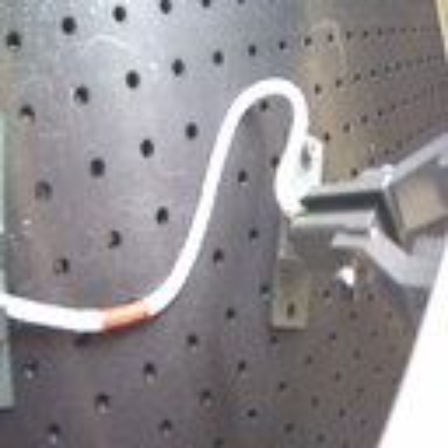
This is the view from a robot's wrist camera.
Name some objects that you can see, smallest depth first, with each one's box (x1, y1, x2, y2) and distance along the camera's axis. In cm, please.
1. metal plate: [0, 0, 448, 448], 15.6 cm
2. metal bracket: [270, 136, 322, 329], 21.6 cm

